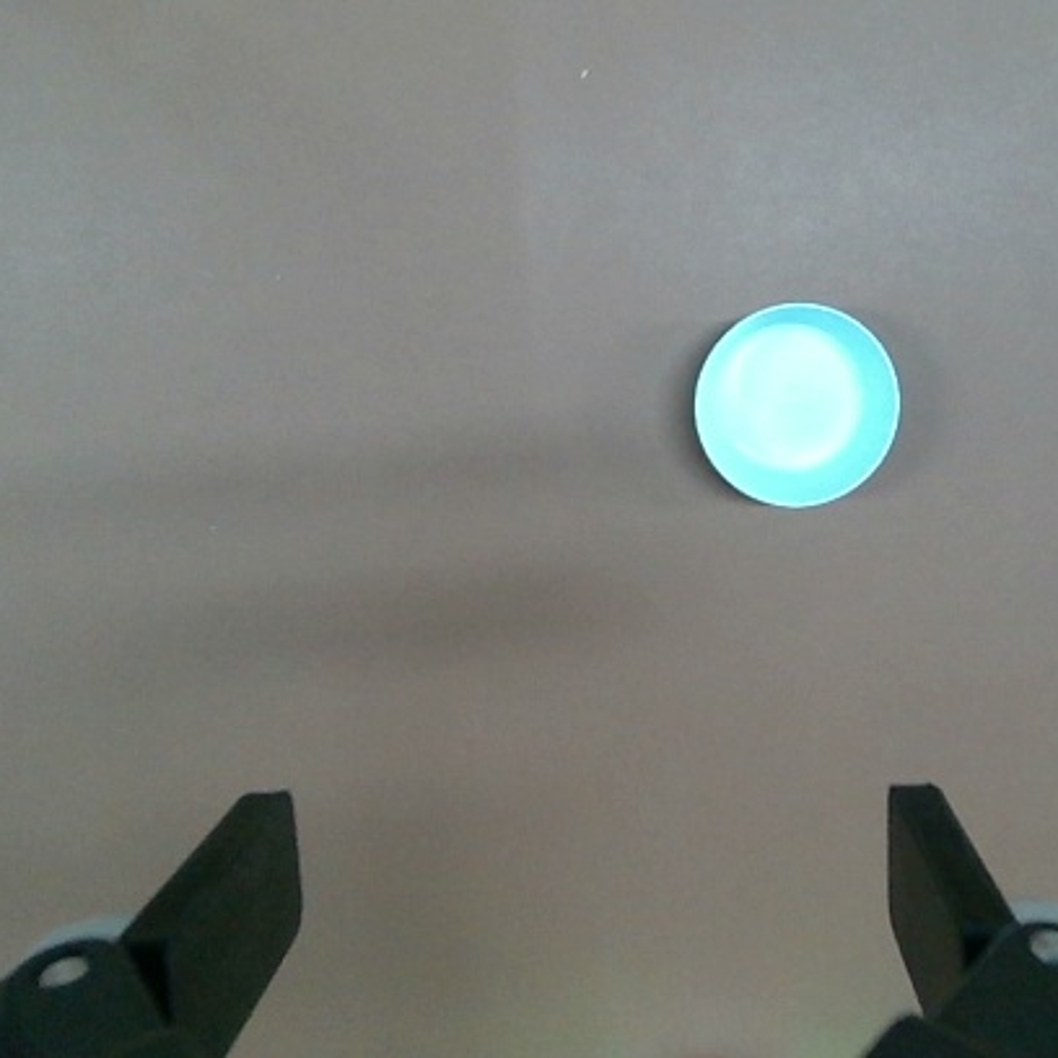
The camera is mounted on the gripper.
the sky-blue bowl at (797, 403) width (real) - 0.126 metres
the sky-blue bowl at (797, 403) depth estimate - 0.626 metres
